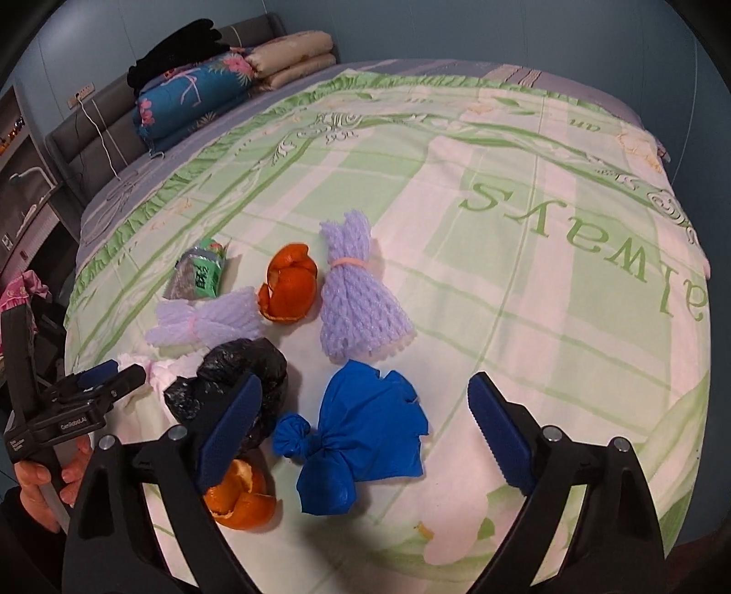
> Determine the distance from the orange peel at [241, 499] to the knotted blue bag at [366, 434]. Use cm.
9.0 centimeters
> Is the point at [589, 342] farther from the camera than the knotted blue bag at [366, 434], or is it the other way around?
The point at [589, 342]
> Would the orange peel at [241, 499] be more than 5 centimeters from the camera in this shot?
Yes
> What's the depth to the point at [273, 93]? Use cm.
107.8 centimeters
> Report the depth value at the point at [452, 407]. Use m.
0.165 meters
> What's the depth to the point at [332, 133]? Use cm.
45.0 centimeters
